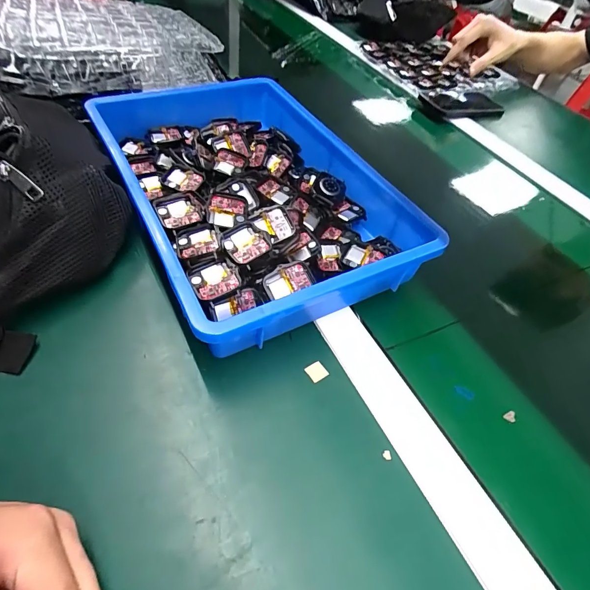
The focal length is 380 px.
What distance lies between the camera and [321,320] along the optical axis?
0.358 m

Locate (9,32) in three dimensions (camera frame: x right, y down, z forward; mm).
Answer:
(-308, -283, 413)

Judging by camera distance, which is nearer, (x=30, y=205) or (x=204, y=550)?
(x=204, y=550)

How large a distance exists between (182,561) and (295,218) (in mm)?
298

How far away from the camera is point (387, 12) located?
36.12 inches

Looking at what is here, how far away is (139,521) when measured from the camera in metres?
0.242

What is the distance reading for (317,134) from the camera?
1.531 feet

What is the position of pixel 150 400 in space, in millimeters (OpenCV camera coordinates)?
(-112, 82, 294)

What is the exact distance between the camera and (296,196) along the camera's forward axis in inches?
16.76

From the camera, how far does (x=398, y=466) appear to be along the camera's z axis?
283mm

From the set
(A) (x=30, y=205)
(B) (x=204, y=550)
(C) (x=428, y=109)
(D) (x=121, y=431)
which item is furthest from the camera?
(C) (x=428, y=109)

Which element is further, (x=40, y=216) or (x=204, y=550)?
(x=40, y=216)

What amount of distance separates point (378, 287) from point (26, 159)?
317 mm

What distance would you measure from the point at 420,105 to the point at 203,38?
41.8cm

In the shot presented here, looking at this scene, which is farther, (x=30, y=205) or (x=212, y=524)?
(x=30, y=205)

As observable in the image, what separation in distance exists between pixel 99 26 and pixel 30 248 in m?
0.309

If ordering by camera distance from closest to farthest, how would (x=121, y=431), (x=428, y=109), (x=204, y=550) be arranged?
(x=204, y=550) → (x=121, y=431) → (x=428, y=109)

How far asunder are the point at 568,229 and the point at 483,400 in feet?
3.123

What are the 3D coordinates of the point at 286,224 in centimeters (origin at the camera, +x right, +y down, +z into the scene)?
(-0.9, -6.9, 37.2)

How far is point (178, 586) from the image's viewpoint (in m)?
0.223

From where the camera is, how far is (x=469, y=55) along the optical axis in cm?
76.0

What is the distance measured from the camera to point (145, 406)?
11.42 inches

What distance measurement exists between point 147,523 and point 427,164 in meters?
1.846
